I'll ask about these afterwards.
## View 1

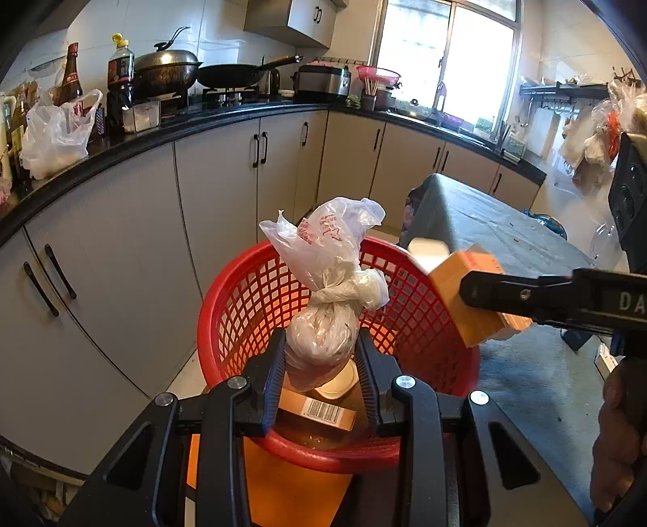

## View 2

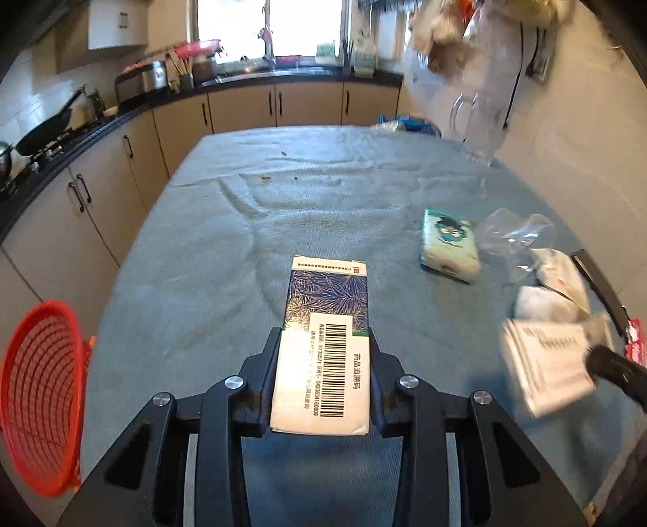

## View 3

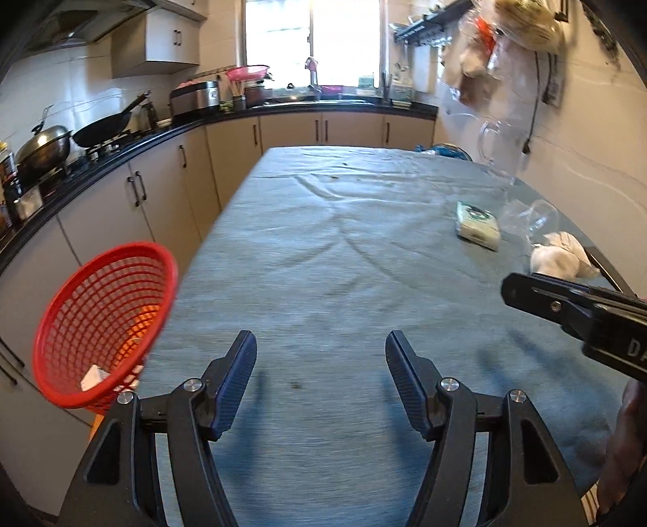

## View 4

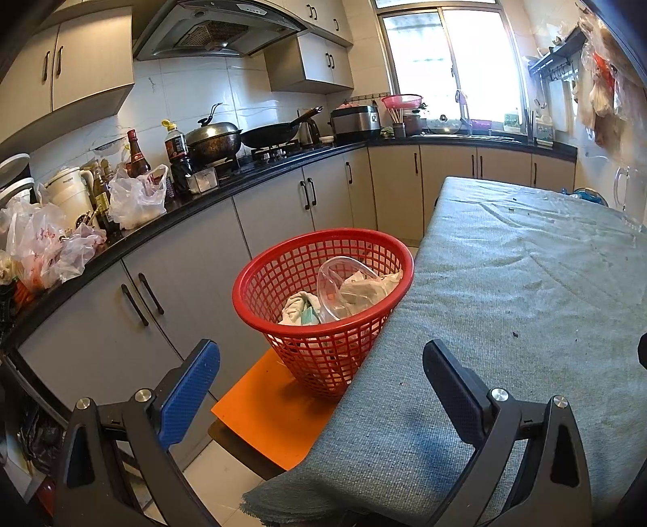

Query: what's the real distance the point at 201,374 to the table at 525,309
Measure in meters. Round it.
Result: Approximately 0.25 m.
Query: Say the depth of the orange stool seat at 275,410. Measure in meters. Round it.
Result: Approximately 0.32 m.
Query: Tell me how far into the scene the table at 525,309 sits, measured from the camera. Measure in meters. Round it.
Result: Approximately 0.17 m.
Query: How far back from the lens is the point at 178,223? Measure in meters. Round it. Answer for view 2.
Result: Approximately 0.23 m.
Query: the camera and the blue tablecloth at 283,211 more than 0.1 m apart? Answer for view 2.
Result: Yes.
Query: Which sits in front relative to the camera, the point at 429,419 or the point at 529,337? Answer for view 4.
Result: The point at 429,419.
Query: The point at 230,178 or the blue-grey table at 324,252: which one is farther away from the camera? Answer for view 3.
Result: The point at 230,178.
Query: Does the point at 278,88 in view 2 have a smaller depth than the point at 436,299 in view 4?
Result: No.
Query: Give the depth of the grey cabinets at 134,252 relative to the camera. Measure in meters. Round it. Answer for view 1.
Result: Approximately 0.45 m.
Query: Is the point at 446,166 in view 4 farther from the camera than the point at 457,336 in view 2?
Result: Yes.
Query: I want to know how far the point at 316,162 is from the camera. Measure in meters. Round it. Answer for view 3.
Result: Approximately 0.46 m.
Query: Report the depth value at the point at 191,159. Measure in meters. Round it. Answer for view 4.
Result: Approximately 0.82 m.
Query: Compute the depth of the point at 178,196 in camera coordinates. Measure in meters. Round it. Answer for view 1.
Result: Approximately 0.54 m.
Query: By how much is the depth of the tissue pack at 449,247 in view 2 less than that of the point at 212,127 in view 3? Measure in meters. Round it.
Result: 1.06 m.
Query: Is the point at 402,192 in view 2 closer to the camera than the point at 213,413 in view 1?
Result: No.
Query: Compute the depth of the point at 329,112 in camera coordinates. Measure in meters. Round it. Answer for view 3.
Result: Approximately 1.26 m.
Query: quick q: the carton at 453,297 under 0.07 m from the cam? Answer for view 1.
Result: No.
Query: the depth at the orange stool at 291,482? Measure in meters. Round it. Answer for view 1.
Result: Approximately 0.20 m.
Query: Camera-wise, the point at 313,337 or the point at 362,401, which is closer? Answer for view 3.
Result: The point at 362,401.
